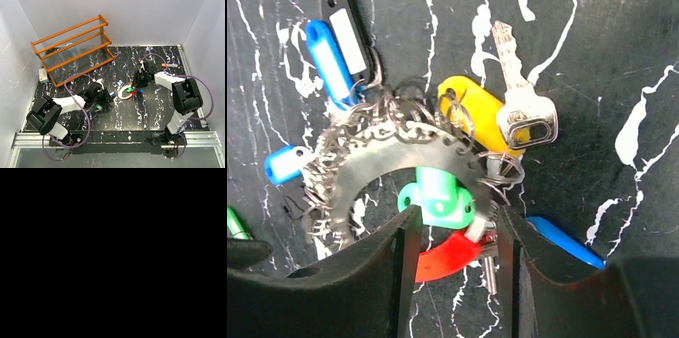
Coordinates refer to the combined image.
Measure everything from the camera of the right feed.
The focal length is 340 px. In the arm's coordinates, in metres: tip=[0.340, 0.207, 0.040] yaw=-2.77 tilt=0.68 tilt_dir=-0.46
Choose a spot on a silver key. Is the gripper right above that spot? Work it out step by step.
Silver key: pixel (521, 100)
Spot straight below the gripper: (478, 194)
Offset right in the image ≈ 0.019 m
Offset up in the image ≈ 0.048 m
Image right, in the arm's axes = (cos(yaw), sin(yaw)) = (cos(-2.77), sin(-2.77)) = (-0.932, -0.363)
Image up, in the arm's axes = (-sin(yaw), cos(yaw)) = (0.363, -0.932)
Move = offset right × image right + offset up × image up = 0.019 × (-0.932, -0.363) + 0.048 × (0.363, -0.932) = (0.000, -0.052) m
Goal = tip + move = (0.340, 0.207) + (0.000, -0.052) = (0.340, 0.155) m
Length of the move = √(0.000² + (-0.052)²) = 0.052 m
Lined up (within 0.02 m)? 0.052 ≥ 0.02, so no
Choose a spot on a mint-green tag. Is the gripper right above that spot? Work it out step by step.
Mint-green tag: pixel (437, 201)
Spot straight below the gripper: (478, 194)
Offset right in the image ≈ -0.021 m
Offset up in the image ≈ -0.006 m
Image right, in the arm's axes = (cos(yaw), sin(yaw)) = (cos(-2.77), sin(-2.77)) = (-0.932, -0.363)
Image up, in the arm's axes = (-sin(yaw), cos(yaw)) = (0.363, -0.932)
Move = offset right × image right + offset up × image up = -0.021 × (-0.932, -0.363) + (-0.006) × (0.363, -0.932) = (0.017, 0.013) m
Goal = tip + move = (0.340, 0.207) + (0.017, 0.013) = (0.357, 0.220) m
Length of the move = √(0.017² + 0.013²) = 0.021 m
Lined up (within 0.02 m)? 0.021 ≥ 0.02, so no
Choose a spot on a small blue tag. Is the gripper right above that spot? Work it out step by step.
Small blue tag: pixel (287, 164)
Spot straight below the gripper: (478, 194)
Offset right in the image ≈ -0.150 m
Offset up in the image ≈ -0.010 m, ignoring height (the point only appears above the landing spot because of the viewpoint)
Image right, in the arm's axes = (cos(yaw), sin(yaw)) = (cos(-2.77), sin(-2.77)) = (-0.932, -0.363)
Image up, in the arm's axes = (-sin(yaw), cos(yaw)) = (0.363, -0.932)
Move = offset right × image right + offset up × image up = -0.150 × (-0.932, -0.363) + (-0.010) × (0.363, -0.932) = (0.136, 0.064) m
Goal = tip + move = (0.340, 0.207) + (0.136, 0.064) = (0.476, 0.271) m
Length of the move = √(0.136² + 0.064²) = 0.150 m
Lined up (within 0.02 m)? 0.150 ≥ 0.02, so no
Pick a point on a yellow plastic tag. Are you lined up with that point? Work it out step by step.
Yellow plastic tag: pixel (474, 108)
Spot straight below the gripper: (478, 194)
Offset right in the image ≈ -0.002 m
Offset up in the image ≈ 0.043 m
Image right, in the arm's axes = (cos(yaw), sin(yaw)) = (cos(-2.77), sin(-2.77)) = (-0.932, -0.363)
Image up, in the arm's axes = (-sin(yaw), cos(yaw)) = (0.363, -0.932)
Move = offset right × image right + offset up × image up = -0.002 × (-0.932, -0.363) + 0.043 × (0.363, -0.932) = (0.017, -0.039) m
Goal = tip + move = (0.340, 0.207) + (0.017, -0.039) = (0.357, 0.168) m
Length of the move = √(0.017² + (-0.039)²) = 0.043 m
Lined up (within 0.02 m)? 0.043 ≥ 0.02, so no
